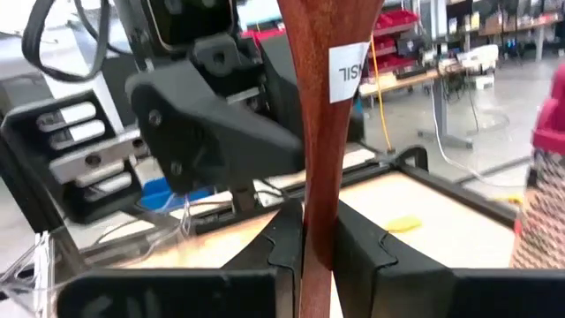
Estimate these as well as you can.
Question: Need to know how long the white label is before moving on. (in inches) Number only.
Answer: 0.5

